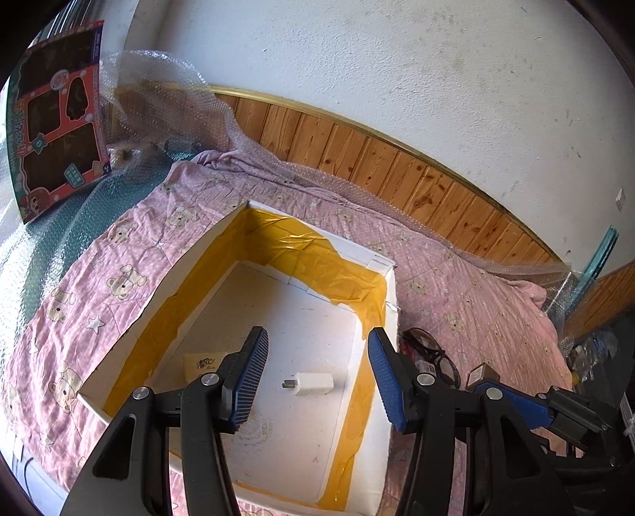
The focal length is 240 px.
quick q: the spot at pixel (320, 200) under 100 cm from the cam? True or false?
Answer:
true
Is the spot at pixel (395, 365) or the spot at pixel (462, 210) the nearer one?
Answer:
the spot at pixel (395, 365)
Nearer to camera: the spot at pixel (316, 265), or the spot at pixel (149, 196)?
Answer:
the spot at pixel (316, 265)
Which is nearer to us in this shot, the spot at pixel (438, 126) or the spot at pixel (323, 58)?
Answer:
the spot at pixel (323, 58)
